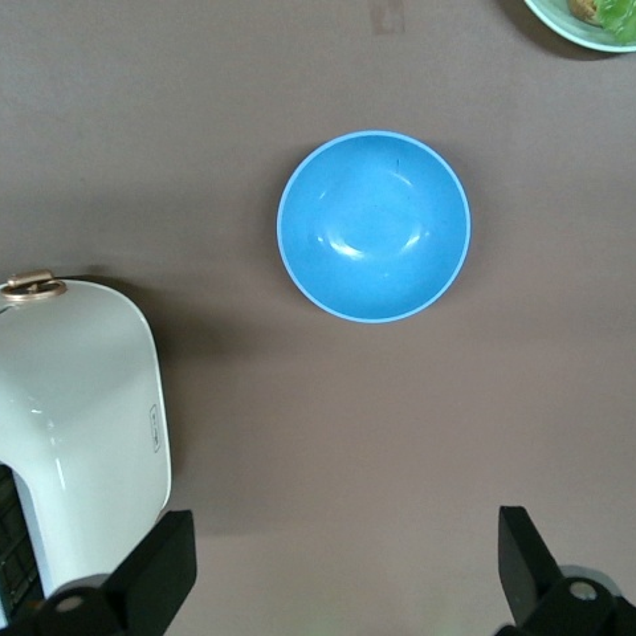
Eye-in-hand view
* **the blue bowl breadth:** 13.4 centimetres
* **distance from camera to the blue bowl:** 39.2 centimetres
